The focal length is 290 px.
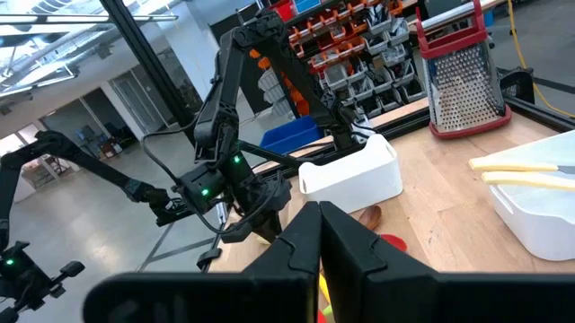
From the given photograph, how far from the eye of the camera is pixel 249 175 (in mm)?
530

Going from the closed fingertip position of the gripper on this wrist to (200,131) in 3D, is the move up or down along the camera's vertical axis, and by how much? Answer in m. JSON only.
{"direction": "up", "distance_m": 0.074}

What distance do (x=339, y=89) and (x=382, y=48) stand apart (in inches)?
16.50

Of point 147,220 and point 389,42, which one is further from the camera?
point 147,220

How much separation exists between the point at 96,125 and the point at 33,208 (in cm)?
159.1

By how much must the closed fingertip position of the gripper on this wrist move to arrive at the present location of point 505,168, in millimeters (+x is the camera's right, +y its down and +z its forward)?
(275, -12, 269)

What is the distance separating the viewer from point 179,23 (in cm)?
472.6

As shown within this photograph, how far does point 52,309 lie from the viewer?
8.305ft

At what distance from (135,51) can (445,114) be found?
720mm

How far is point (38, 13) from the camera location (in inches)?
134.63

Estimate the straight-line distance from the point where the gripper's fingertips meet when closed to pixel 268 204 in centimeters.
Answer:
41.2

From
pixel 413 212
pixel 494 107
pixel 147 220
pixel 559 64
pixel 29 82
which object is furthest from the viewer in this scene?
pixel 29 82

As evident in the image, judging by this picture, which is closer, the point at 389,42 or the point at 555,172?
the point at 555,172

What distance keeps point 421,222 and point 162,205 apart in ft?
2.489

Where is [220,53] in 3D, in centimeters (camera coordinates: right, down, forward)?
(-12.8, -20.8, 54.6)

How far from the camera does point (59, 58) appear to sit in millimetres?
4483

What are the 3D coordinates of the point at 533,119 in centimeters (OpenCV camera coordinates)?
(48.7, -8.7, 57.1)

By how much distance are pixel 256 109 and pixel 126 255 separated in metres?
2.752

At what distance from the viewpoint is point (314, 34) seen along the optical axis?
210.9cm

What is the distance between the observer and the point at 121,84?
192.79 inches

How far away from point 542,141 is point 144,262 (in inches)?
113.87

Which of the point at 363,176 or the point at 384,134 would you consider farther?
the point at 384,134

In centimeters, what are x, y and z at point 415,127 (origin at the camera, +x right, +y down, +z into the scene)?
(32.4, -9.1, 73.8)

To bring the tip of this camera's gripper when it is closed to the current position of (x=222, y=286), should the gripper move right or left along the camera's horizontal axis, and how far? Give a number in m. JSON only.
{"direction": "left", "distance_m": 0.018}

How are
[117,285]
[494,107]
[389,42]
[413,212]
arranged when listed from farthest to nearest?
1. [389,42]
2. [494,107]
3. [413,212]
4. [117,285]

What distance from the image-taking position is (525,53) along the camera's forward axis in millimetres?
2795

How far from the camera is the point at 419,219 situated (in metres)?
0.489
